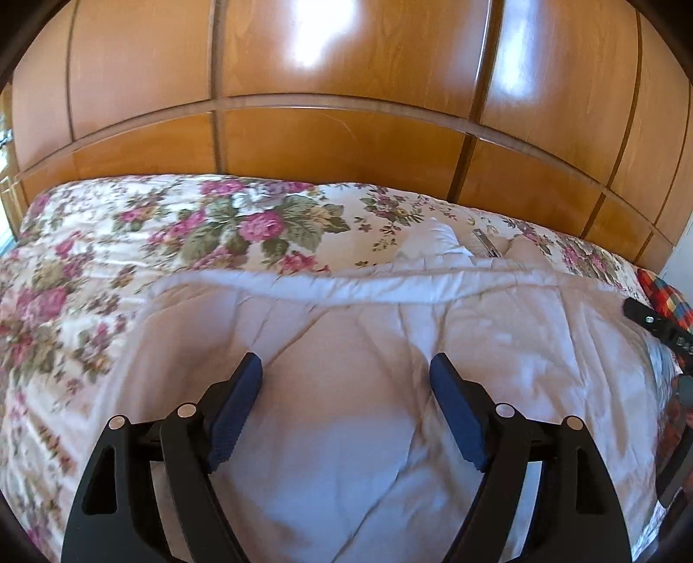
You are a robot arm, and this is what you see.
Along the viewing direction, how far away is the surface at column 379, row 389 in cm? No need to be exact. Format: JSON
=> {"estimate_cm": 11}
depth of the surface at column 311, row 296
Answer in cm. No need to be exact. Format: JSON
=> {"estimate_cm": 15}
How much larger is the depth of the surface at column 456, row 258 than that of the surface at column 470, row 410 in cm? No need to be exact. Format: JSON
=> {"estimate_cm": 10}
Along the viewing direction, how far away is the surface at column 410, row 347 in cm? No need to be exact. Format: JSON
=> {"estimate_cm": 12}
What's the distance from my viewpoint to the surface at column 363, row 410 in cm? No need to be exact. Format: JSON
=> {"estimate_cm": 10}
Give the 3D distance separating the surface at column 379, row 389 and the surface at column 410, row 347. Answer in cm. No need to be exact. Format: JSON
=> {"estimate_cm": 3}
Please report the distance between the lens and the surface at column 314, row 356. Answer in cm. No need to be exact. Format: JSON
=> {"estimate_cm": 12}
